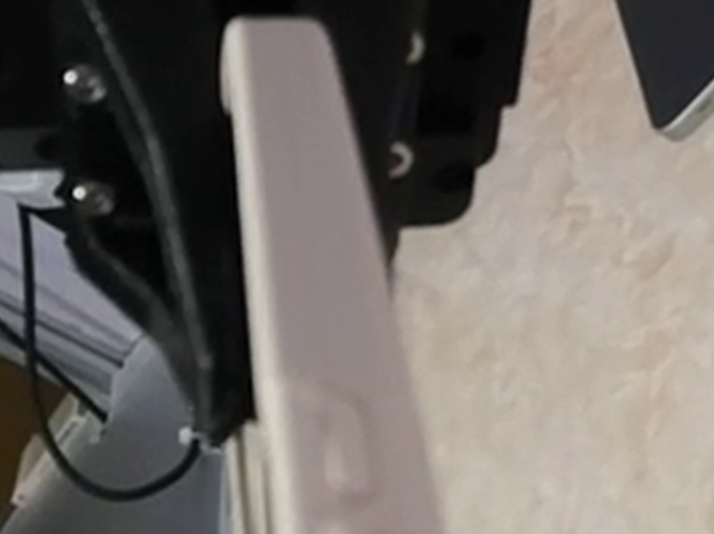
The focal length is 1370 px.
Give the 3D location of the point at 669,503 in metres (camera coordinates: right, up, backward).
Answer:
(0.086, -0.066, -0.373)

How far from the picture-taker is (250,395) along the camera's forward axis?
0.156 metres

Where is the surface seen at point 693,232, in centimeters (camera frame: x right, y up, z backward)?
(10.7, 1.0, -42.6)

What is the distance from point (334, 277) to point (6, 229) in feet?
2.720

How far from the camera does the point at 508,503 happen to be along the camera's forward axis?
44.6cm

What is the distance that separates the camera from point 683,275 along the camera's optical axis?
0.420 metres

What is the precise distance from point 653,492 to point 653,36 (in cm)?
18.9

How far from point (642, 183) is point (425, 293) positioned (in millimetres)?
141

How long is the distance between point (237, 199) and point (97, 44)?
1.40 inches

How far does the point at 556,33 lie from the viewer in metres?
0.595

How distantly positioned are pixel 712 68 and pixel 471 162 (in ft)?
0.778

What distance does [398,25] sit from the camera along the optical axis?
183 mm

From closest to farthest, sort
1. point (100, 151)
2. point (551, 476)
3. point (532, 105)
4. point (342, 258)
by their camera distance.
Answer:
1. point (342, 258)
2. point (100, 151)
3. point (551, 476)
4. point (532, 105)

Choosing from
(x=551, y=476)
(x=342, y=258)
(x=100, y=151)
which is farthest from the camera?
(x=551, y=476)

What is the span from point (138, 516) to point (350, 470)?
0.717 m

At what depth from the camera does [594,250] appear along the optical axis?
18.76 inches

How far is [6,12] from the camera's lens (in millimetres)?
213

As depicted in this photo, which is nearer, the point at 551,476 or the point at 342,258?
the point at 342,258

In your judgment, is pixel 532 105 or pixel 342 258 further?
pixel 532 105

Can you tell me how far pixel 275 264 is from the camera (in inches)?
4.31

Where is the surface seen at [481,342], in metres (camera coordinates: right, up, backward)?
(0.047, -0.029, -0.520)

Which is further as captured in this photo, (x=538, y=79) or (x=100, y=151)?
(x=538, y=79)

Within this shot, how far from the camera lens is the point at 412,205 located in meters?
0.236
